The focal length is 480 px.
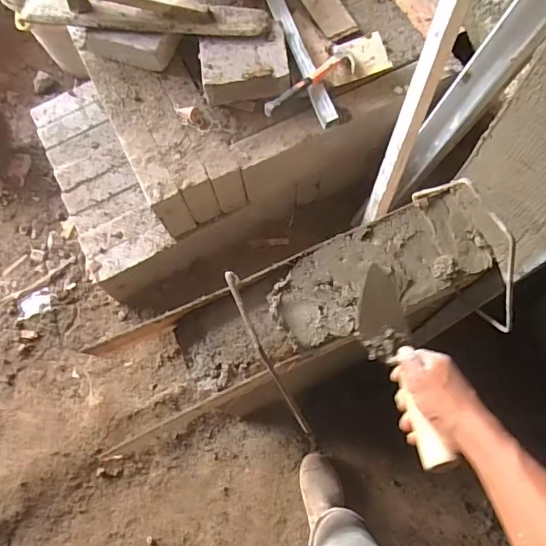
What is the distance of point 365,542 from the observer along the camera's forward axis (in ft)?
2.079

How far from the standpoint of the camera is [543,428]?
1.364 meters

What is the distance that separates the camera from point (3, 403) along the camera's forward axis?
132.3 centimetres

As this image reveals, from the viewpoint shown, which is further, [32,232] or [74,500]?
[32,232]

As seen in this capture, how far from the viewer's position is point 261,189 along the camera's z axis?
50.36 inches

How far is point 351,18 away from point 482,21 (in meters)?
0.306

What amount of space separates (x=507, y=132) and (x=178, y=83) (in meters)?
0.844

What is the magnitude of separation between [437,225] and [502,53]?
1.425 feet

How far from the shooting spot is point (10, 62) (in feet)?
5.543

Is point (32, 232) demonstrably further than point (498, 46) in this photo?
Yes

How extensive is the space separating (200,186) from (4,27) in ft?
3.945

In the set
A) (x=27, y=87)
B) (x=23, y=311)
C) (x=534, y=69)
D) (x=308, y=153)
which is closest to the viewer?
(x=534, y=69)

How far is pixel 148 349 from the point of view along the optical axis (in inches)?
53.75

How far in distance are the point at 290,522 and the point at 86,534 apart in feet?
1.714

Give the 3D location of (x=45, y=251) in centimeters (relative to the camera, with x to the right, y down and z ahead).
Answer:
(-70.0, -6.5, 147.9)

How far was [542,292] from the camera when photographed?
118.0 centimetres

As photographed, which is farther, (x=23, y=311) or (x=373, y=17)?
(x=23, y=311)

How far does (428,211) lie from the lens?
73.8 cm

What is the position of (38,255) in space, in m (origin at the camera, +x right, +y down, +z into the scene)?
(-0.719, -0.055, 1.476)

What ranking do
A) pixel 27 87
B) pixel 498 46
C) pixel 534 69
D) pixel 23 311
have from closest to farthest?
pixel 534 69, pixel 498 46, pixel 23 311, pixel 27 87

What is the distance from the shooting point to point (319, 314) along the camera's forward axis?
686mm

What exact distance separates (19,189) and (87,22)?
0.648 metres

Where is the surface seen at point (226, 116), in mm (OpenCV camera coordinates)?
(-110, -373, 1149)
